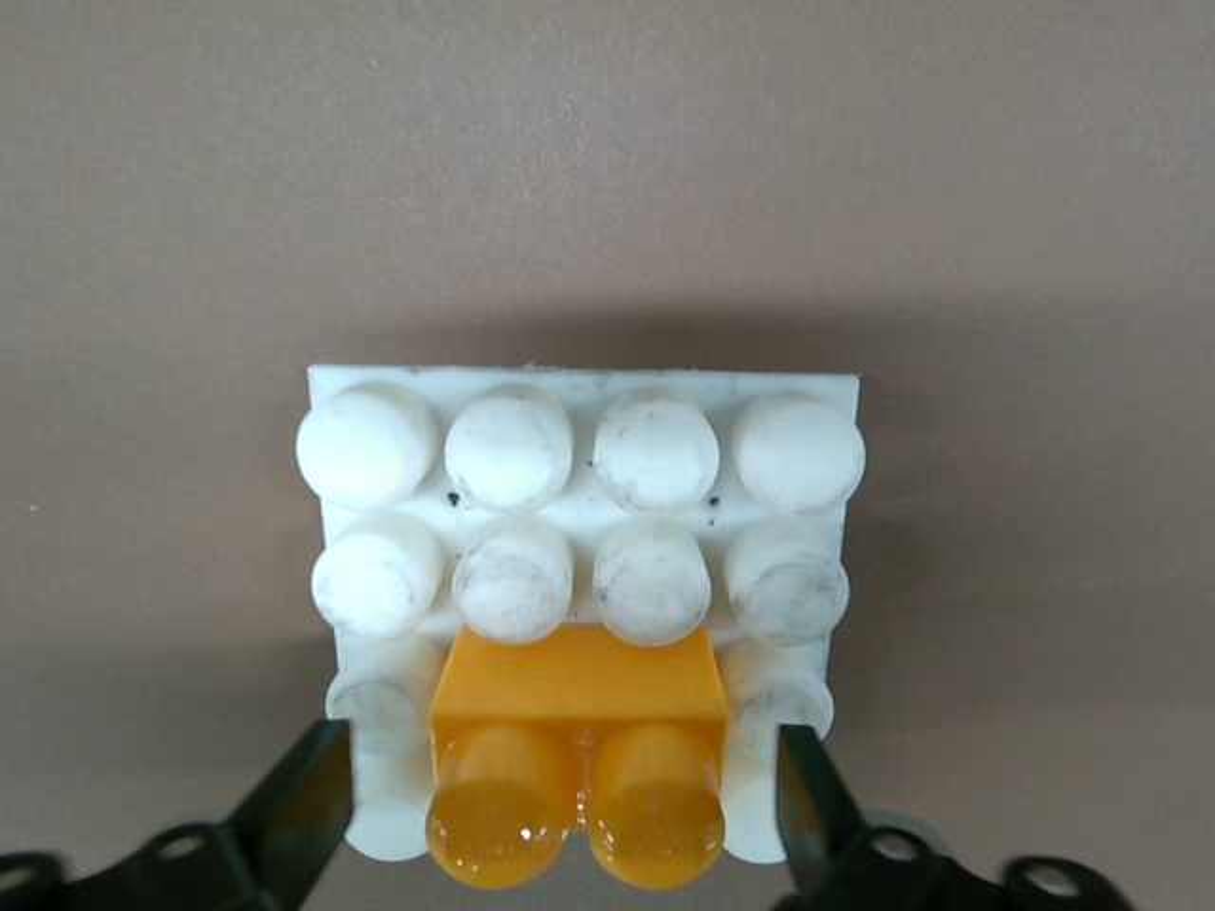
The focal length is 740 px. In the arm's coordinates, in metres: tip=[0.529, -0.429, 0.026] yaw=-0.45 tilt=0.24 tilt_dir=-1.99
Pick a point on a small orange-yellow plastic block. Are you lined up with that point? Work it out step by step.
Small orange-yellow plastic block: at (579, 729)
Where the gripper would land: (567, 741)
Error right in the image ≈ 0.004 m
Error up in the image ≈ 0.011 m
Image right, in the arm's axes = (cos(yaw), sin(yaw)) = (cos(-0.45), sin(-0.45)) = (0.900, -0.435)
Image up, in the arm's axes = (-sin(yaw), cos(yaw)) = (0.435, 0.900)
Move = error right × image right + error up × image up = 0.004 × (0.900, -0.435) + 0.011 × (0.435, 0.900) = (0.008, 0.008) m
New position = tip + move = (0.529, -0.429) + (0.008, 0.008) = (0.537, -0.421) m
Distance to move = √(0.008² + 0.008²) = 0.011 m
Lined up (within 0.02 m)? 0.011 < 0.02, so yes
